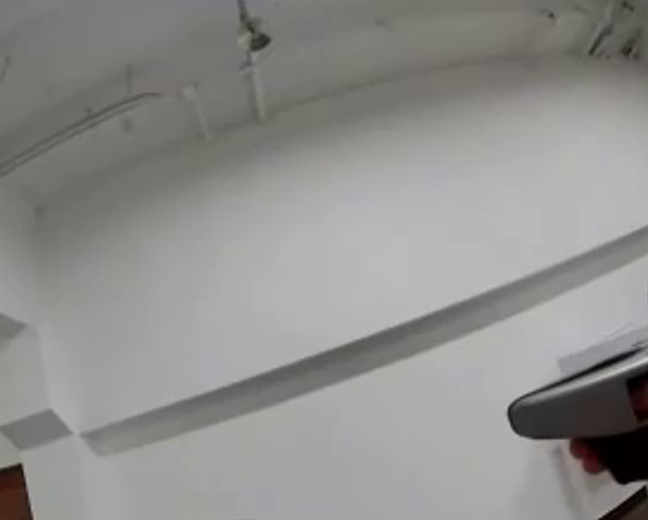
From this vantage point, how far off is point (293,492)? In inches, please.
54.2 in.
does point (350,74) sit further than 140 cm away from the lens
yes
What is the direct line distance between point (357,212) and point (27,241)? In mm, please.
About 1784 mm, straight-line.
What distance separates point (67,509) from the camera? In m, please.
Maybe 1.083 m.
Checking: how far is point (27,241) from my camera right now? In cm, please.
Roughly 156.5 cm from the viewpoint.
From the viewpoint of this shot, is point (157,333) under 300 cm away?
yes
